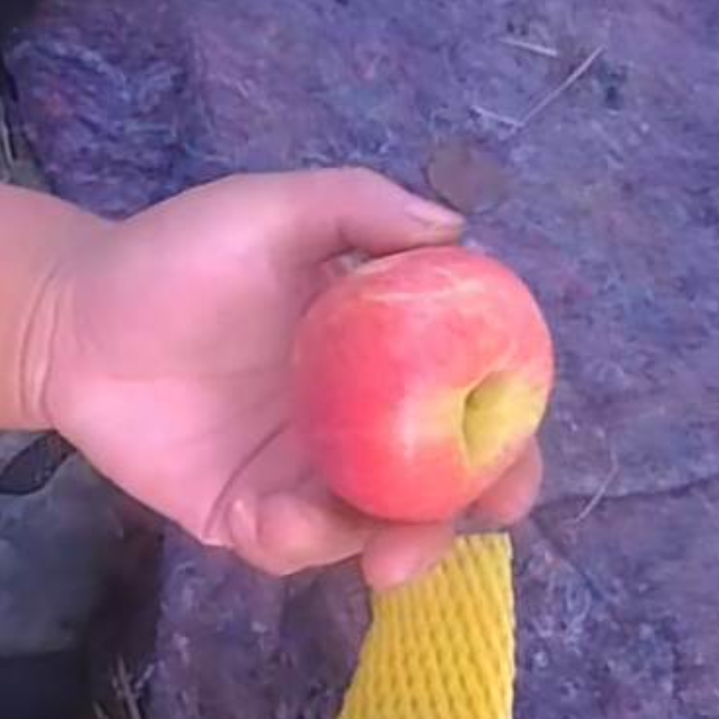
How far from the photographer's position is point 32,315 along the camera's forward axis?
36.0cm

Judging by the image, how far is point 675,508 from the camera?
0.539 metres

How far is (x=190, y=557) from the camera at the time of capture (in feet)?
1.642

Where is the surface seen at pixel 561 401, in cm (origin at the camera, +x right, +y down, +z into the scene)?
(9.8, 2.1, 56.0)

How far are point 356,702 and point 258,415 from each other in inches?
5.18

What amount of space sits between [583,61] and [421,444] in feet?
1.396

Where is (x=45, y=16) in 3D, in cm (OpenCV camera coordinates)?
(-17.6, -19.3, 68.0)

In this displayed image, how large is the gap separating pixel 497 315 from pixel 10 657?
0.926ft

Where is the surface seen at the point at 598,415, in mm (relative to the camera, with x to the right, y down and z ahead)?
(114, 27, 550)

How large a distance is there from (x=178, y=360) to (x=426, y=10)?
0.389 m

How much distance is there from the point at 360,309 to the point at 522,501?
0.073 m

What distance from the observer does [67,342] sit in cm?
36.1

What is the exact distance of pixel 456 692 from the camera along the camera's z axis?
419mm

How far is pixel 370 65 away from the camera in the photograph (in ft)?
2.210

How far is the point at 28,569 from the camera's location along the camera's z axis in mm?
476

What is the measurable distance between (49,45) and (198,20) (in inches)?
3.27

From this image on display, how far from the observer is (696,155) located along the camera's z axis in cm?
61.9

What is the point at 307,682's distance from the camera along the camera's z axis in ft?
1.733
